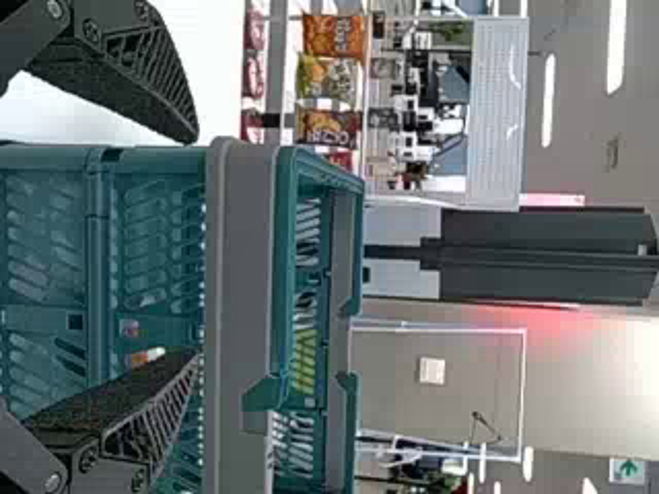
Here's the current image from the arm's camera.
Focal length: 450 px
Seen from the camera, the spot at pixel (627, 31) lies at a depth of 3.62 metres.
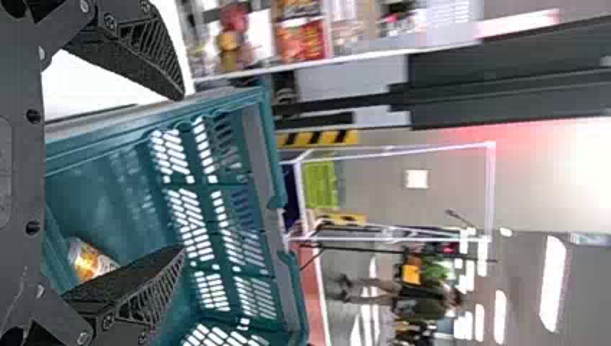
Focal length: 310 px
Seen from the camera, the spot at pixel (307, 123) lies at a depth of 1.68 metres.
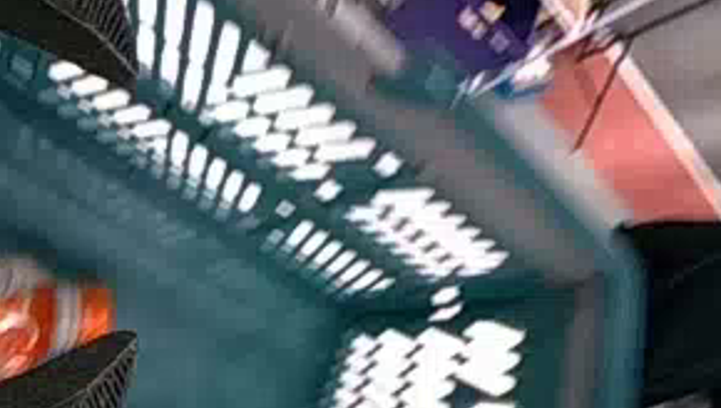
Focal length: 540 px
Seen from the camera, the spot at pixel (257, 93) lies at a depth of 0.26 metres.
